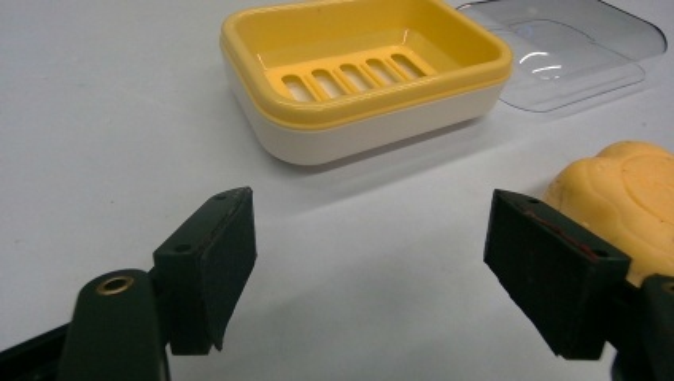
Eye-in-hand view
between the spot at pixel (134,118) and the soap at (628,191) which is further from camera

The spot at pixel (134,118).

Can you tell how far the spot at pixel (75,283) is from the camera? Round it.

12 cm.

In terms of distance to the camera, which is greater: the spot at pixel (582,65) or the spot at pixel (27,50)?

The spot at pixel (582,65).

